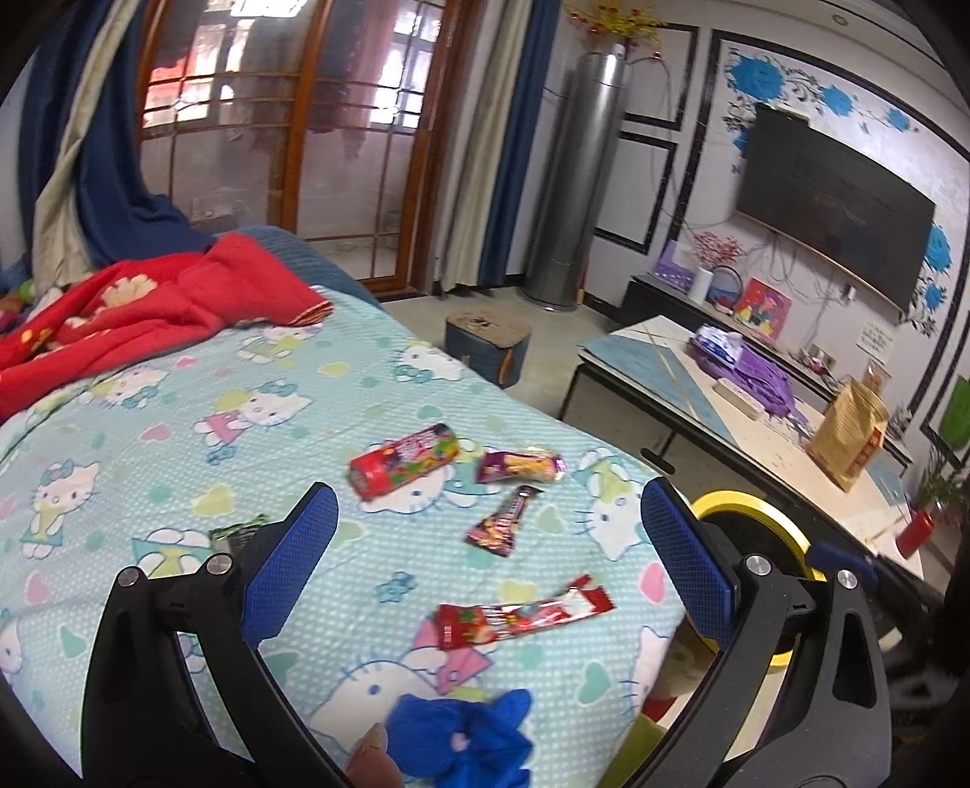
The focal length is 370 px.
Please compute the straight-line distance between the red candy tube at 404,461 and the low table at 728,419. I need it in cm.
84.9 centimetres.

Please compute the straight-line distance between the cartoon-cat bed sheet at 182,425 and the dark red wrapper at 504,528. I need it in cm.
31.6 centimetres.

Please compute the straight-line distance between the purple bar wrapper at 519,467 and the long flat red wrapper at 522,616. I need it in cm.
13.8 centimetres.

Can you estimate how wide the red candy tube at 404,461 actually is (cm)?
3.7 centimetres.

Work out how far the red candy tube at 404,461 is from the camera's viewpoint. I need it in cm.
28.6 centimetres.

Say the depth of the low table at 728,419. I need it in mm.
797 millimetres.

